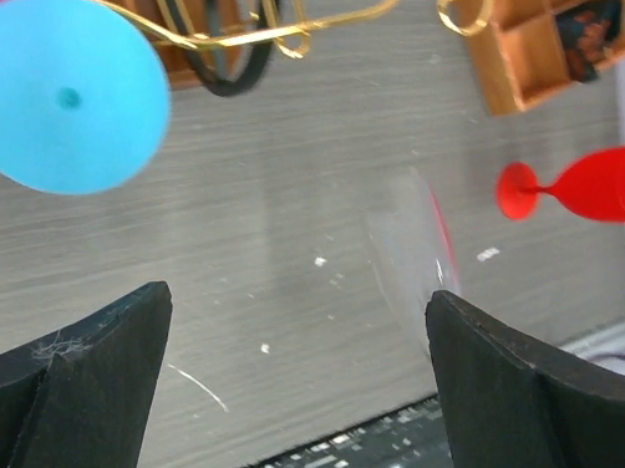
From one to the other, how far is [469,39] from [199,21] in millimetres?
326

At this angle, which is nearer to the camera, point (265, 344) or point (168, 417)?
point (168, 417)

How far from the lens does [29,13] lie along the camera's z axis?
173mm

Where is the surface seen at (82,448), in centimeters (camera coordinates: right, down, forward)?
(-4.3, 4.1, 9.0)

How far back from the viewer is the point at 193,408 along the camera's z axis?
0.472m

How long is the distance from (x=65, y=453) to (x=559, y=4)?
73.4 cm

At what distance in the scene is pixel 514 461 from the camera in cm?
8.8

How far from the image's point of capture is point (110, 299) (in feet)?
1.428

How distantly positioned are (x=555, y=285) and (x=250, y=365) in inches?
17.41

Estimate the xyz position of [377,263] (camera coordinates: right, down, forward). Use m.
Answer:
(0.073, 0.033, 0.552)

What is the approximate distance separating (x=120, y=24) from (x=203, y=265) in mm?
306

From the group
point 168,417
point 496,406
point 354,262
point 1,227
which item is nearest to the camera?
point 496,406

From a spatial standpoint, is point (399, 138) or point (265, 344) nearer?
point (265, 344)

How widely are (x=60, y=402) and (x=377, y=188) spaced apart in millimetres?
487

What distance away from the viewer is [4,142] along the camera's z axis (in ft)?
0.565

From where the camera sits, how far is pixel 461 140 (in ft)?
1.948

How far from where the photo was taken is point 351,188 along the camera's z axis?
1.749ft

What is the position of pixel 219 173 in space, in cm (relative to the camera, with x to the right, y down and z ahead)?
(-9.0, -5.8, 47.1)

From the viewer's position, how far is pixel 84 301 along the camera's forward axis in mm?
426

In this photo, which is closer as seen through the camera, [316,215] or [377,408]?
[316,215]

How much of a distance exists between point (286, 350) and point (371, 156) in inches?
9.03

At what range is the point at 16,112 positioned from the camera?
0.572ft

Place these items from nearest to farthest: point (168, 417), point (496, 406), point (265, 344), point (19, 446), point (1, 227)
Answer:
point (19, 446)
point (496, 406)
point (1, 227)
point (168, 417)
point (265, 344)
